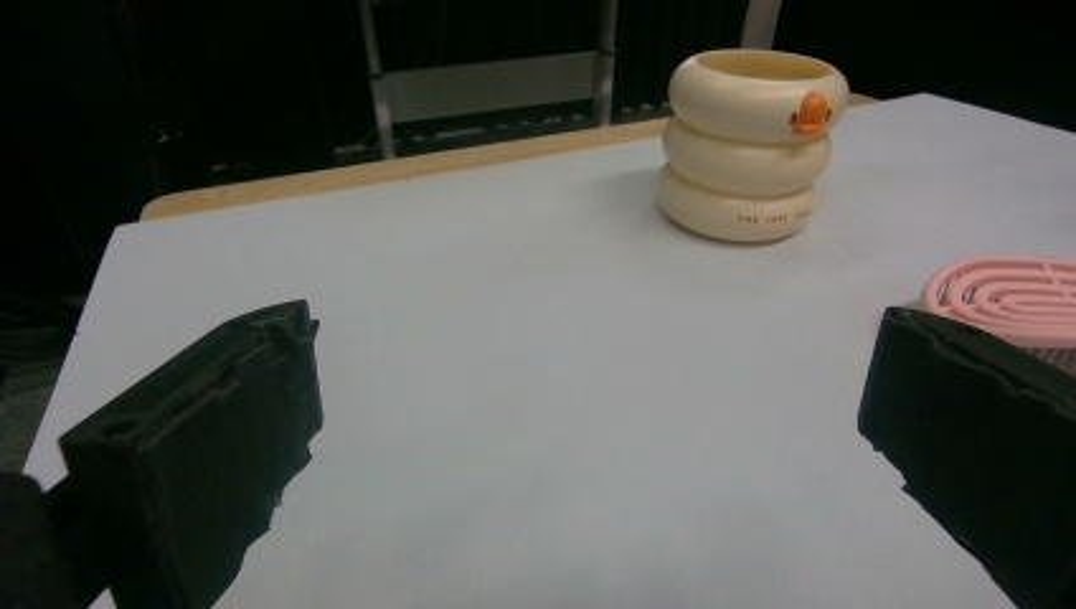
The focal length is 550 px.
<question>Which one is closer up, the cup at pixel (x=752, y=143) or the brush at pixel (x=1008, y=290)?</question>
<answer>brush</answer>
